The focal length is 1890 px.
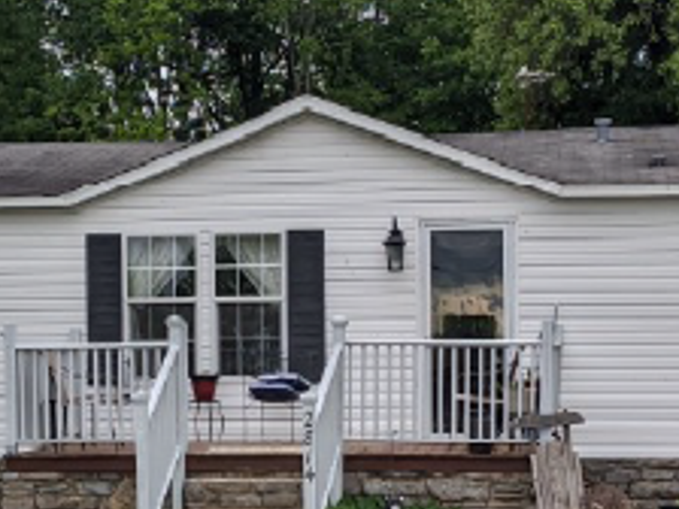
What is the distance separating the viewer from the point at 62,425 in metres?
14.6

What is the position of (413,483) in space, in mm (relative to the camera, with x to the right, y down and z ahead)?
(562, 1735, 14350)

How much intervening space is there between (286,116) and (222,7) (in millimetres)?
16215

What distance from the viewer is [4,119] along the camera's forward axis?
103ft

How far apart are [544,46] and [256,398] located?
544 inches

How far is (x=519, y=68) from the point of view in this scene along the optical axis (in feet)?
91.6

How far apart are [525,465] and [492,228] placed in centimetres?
258

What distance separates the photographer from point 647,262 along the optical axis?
52.8 ft

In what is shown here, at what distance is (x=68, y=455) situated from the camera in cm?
1451

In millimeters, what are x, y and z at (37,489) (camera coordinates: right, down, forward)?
(-2325, 1811, 14488)

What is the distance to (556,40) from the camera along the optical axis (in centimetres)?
2716

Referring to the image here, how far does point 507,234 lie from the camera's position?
16.1 meters

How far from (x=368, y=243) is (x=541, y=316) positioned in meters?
1.59

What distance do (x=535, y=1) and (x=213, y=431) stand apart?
13756mm

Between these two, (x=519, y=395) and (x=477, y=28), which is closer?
(x=519, y=395)

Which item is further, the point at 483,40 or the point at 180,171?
the point at 483,40

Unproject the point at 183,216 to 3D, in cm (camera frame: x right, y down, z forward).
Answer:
(-134, -33, 1622)

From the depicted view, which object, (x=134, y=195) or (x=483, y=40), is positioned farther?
(x=483, y=40)

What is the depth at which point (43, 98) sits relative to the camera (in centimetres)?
3107

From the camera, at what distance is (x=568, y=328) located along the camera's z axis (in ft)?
52.8

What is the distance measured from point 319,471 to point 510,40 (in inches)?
616
